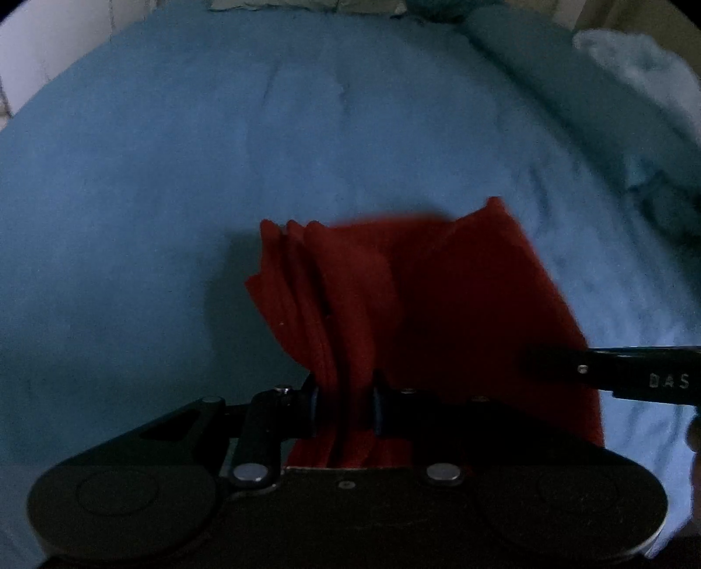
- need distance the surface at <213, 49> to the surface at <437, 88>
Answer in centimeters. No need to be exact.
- Approx. 43 cm.
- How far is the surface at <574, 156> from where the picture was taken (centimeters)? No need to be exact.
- Approx. 45 cm.
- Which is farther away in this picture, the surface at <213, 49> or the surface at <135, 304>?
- The surface at <213, 49>.
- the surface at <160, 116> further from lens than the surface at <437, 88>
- Nope.
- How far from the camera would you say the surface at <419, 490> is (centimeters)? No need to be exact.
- Approx. 5 cm.
